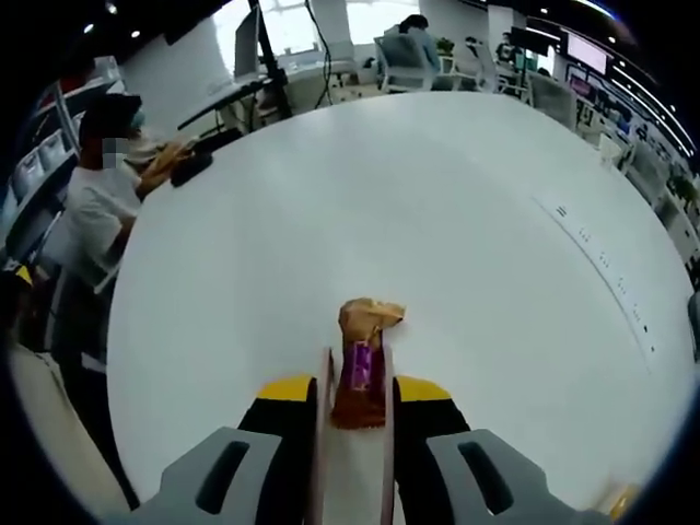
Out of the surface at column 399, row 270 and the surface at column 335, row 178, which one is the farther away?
The more distant is the surface at column 335, row 178.
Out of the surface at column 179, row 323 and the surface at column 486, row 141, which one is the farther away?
The more distant is the surface at column 486, row 141.
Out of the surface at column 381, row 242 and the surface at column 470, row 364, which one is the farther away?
The more distant is the surface at column 381, row 242.
